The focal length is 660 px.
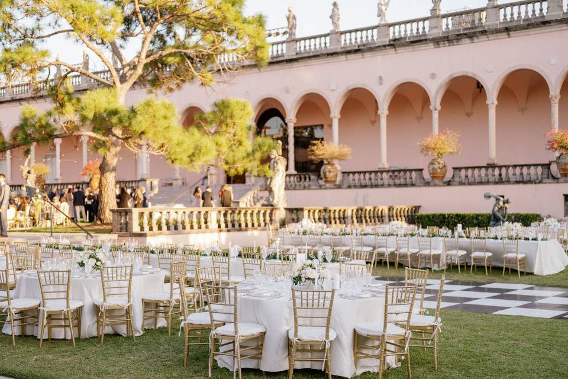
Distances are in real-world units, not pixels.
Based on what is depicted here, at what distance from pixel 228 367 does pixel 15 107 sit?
1176 inches

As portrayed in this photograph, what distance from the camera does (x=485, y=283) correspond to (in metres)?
11.5

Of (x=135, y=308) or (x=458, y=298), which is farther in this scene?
(x=458, y=298)

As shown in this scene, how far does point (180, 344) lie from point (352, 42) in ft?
63.7

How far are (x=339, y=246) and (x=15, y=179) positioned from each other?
26.3m

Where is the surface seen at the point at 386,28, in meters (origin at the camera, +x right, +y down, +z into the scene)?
(3.65, -5.74, 23.69)

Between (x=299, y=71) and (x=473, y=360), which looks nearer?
(x=473, y=360)

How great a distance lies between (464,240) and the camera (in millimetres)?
13203

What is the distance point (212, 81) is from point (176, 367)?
9722mm

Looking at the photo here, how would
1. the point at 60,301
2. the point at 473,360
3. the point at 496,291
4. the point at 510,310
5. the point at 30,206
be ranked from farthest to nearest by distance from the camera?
1. the point at 30,206
2. the point at 496,291
3. the point at 510,310
4. the point at 60,301
5. the point at 473,360

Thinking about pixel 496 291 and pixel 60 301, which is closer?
pixel 60 301

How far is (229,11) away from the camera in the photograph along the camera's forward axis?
13.5 metres

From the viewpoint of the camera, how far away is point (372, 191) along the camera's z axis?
912 inches

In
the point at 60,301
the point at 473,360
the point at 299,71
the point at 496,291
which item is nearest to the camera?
the point at 473,360

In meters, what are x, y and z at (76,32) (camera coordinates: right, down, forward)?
(-3.98, -3.02, 12.74)

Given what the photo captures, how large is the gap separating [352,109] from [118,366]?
890 inches

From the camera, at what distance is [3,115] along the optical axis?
3288 centimetres

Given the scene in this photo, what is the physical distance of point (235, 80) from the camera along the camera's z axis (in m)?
27.1

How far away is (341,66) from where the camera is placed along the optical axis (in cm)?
2478

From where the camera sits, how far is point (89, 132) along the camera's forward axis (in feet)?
45.6

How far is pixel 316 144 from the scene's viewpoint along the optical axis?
85.4ft

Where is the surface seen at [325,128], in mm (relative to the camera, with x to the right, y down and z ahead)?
(1739, -2565, 28047)

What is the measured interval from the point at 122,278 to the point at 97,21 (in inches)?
264
